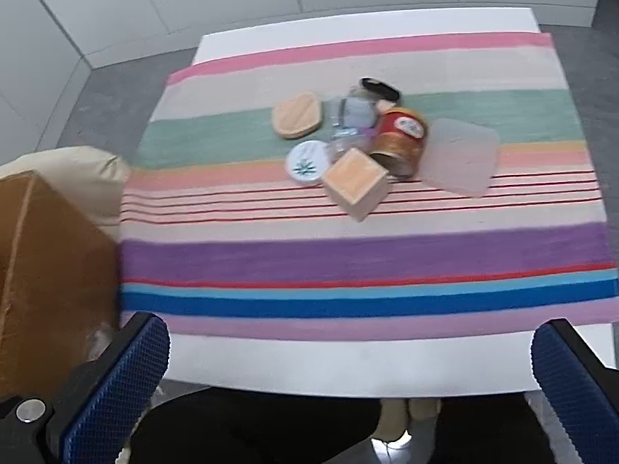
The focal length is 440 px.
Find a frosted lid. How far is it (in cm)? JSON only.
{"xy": [459, 154], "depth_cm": 48.7}
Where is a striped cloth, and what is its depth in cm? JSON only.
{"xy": [367, 258], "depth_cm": 45.9}
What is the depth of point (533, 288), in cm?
41.3
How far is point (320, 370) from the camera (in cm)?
41.1
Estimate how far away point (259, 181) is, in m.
0.526
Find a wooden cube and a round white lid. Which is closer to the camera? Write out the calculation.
Wooden cube: pixel (356, 183), depth ~ 45.4 cm
Round white lid: pixel (308, 160), depth ~ 51.1 cm
Depths: 45.4 < 51.1
Closer to the camera: wooden cube
